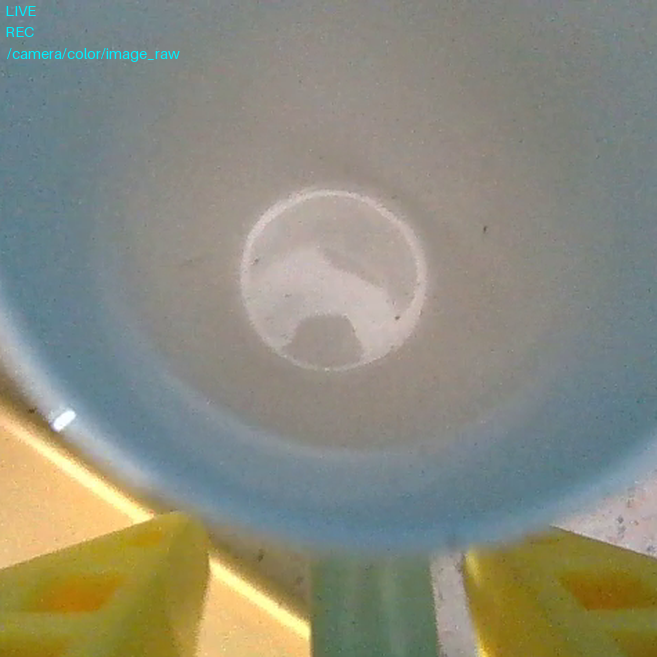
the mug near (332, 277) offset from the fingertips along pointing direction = 6.6cm.
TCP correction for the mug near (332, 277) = Left: 0.0cm and up: 2.4cm.
